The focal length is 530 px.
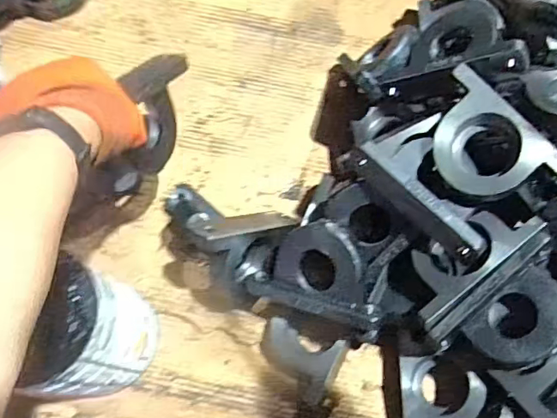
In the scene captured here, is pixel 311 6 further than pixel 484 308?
Yes

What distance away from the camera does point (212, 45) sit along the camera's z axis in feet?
2.595

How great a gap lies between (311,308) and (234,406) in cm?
15.2

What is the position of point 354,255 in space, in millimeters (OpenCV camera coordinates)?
(77, 47, 529)

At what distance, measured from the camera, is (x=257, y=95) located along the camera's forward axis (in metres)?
0.753

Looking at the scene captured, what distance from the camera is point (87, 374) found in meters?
0.518

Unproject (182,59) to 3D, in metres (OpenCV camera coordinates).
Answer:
(-0.094, -0.150, 0.589)

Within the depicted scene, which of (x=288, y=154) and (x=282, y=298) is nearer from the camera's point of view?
(x=282, y=298)

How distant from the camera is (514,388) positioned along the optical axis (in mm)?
485

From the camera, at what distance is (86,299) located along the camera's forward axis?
49.3 centimetres

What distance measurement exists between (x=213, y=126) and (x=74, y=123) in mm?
360

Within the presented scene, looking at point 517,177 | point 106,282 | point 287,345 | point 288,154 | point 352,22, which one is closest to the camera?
point 517,177

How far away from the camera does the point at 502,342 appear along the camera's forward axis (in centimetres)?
48.7

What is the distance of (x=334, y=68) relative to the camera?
29.35 inches

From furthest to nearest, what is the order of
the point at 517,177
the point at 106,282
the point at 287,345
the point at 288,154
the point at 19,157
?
the point at 288,154
the point at 287,345
the point at 106,282
the point at 517,177
the point at 19,157

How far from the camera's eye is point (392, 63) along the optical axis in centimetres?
62.6

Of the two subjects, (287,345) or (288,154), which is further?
(288,154)

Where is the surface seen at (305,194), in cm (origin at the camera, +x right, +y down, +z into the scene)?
(3.7, -1.7, 67.8)

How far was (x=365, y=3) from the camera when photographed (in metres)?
0.791

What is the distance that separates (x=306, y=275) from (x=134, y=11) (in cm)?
49.5

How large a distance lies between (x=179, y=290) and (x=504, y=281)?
0.378 metres

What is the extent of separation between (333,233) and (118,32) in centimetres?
47.7

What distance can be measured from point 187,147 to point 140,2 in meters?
0.245
